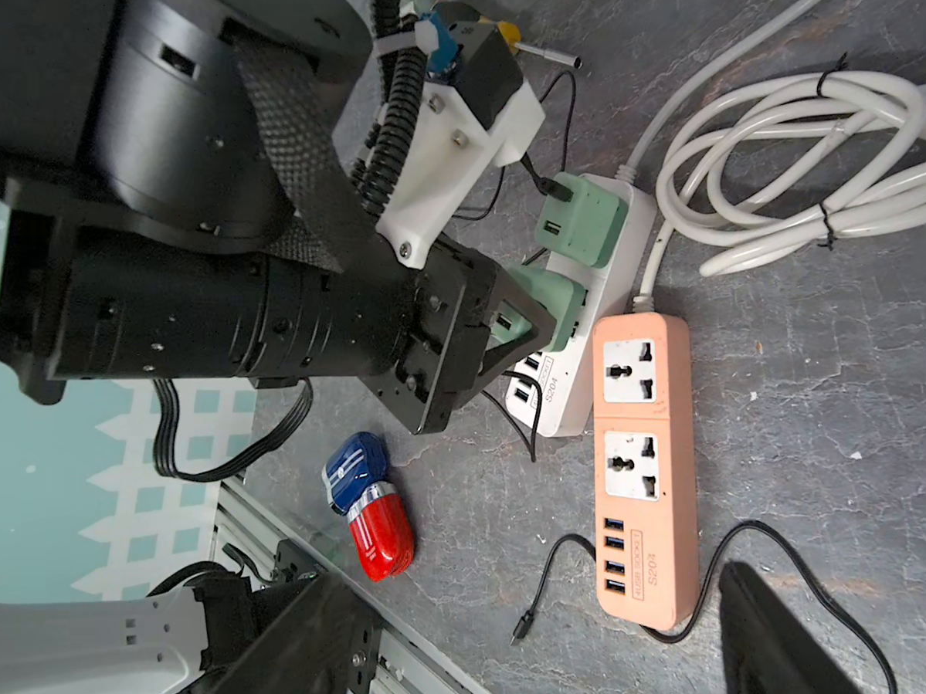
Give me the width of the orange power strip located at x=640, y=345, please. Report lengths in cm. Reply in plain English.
A gripper closing on the orange power strip located at x=640, y=345 needs an opening of about 5.6 cm.

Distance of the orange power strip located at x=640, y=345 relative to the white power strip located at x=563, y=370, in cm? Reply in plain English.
The white power strip located at x=563, y=370 and the orange power strip located at x=640, y=345 sit about 5.6 cm from each other.

